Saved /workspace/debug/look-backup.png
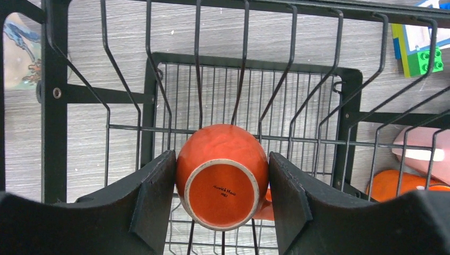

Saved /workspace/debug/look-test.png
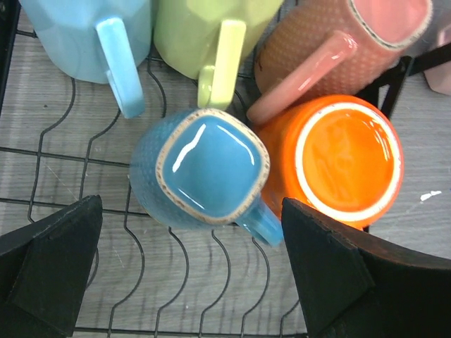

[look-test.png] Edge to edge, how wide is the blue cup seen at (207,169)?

0.074 meters

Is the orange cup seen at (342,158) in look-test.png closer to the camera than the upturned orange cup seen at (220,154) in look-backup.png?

No

